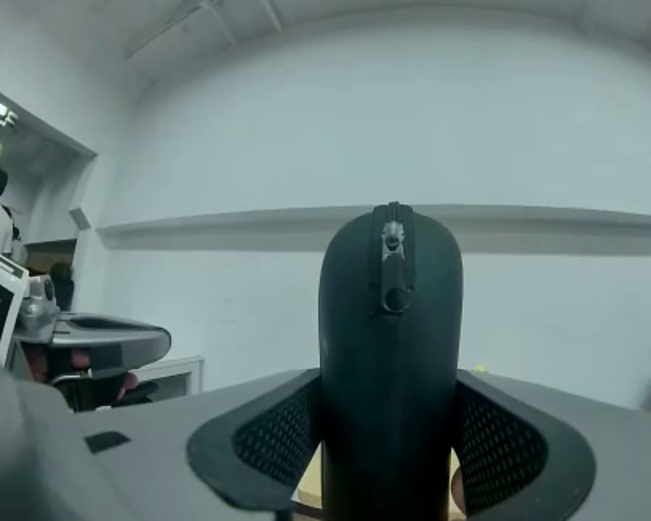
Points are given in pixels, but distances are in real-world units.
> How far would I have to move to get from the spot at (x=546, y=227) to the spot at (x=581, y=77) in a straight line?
39.9 in
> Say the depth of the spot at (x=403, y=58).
41.9 in
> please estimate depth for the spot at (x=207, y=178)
53.0 in
